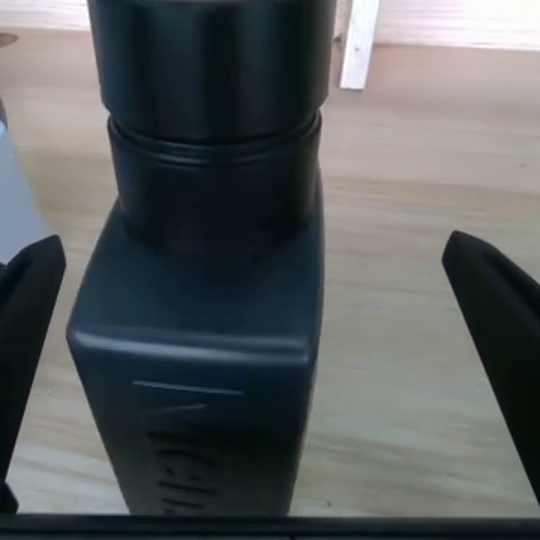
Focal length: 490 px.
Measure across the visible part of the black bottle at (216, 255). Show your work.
Physical size ~ 3.4 cm
Opposite edges: (95, 251), (321, 260)
Size in pixels = sqrt((321 - 95)**2 + (260 - 251)**2) = 226 px
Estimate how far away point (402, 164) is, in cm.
28.8
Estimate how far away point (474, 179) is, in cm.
27.4
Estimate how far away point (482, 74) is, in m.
0.367
